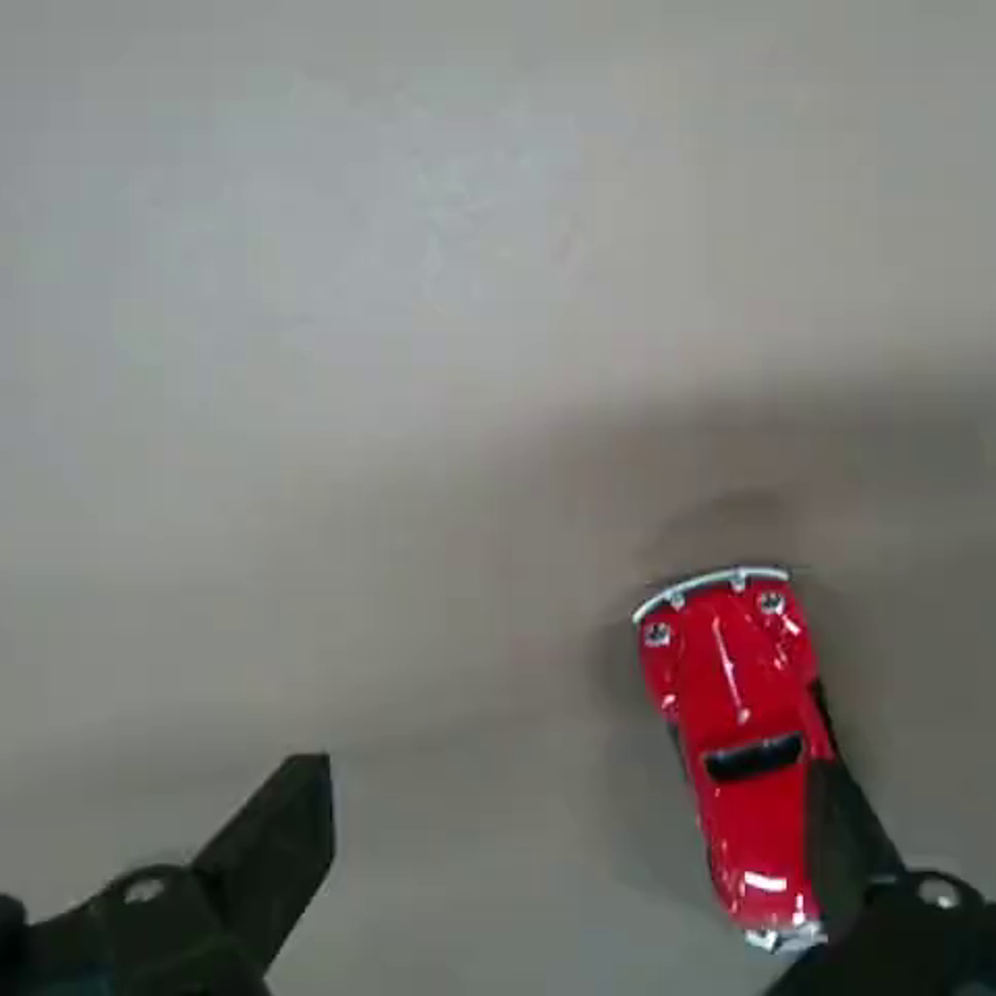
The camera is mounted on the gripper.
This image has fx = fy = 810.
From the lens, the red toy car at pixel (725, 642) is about 0.206m away.
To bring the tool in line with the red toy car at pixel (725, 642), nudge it right.
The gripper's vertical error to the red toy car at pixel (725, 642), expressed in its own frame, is 0.010m up.
